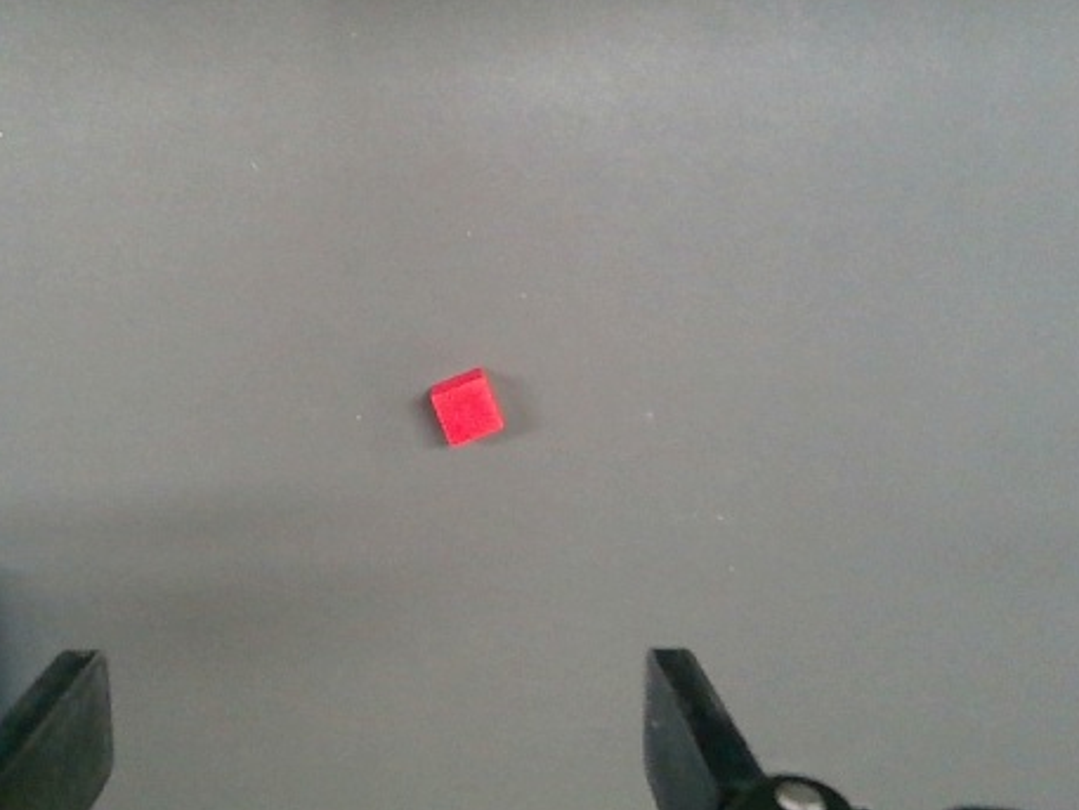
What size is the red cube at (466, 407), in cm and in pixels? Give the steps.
Actual span ≈ 4.1 cm
Opposite edges: (455, 379), (479, 438)
Apparent span = √((479 − 455)² + (438 − 379)²) = 64 px
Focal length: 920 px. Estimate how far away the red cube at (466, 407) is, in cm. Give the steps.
Depth = focal length × actual span ÷ apparent span = 920 × 4.1 ÷ 64 = 58.9 cm
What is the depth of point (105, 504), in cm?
61.5
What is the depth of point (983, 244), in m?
0.592
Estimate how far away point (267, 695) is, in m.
0.637
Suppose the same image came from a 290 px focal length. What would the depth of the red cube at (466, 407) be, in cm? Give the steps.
Depth = focal length × actual span ÷ apparent span = 290 × 4.1 ÷ 64 = 18.6 cm
